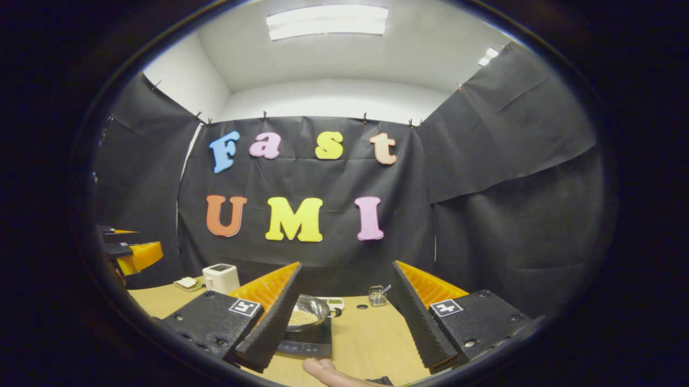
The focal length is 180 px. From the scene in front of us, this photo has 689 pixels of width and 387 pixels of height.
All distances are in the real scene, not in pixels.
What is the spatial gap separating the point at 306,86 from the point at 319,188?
6.994 ft

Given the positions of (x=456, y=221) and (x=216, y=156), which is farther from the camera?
(x=216, y=156)

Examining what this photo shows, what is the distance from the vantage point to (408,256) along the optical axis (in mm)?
1005

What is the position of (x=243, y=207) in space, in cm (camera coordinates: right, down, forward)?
(-68.1, 7.5, 100.2)

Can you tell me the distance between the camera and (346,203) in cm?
111.9

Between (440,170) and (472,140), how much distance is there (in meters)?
0.353

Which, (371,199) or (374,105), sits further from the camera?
(374,105)

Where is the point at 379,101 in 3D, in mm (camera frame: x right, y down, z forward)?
(451, -1498, 2011)

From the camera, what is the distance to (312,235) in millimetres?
1047

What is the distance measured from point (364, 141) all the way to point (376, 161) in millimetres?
231

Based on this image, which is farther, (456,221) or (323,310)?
(456,221)

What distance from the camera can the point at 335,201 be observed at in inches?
44.13

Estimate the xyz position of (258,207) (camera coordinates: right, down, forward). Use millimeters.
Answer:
(-580, 78, 1034)

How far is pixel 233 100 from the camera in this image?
2017mm

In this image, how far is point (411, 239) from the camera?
103.5 cm

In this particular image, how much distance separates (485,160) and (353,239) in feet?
3.004

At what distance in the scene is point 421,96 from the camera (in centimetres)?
216.6

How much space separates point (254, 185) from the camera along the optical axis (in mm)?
1074

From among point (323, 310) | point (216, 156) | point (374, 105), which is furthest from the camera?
point (374, 105)

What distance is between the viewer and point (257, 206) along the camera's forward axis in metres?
1.033

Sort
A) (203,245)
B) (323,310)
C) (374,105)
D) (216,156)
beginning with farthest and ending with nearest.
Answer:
1. (374,105)
2. (216,156)
3. (203,245)
4. (323,310)

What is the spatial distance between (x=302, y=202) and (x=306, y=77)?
255.8 centimetres

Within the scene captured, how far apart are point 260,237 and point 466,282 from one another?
1269mm
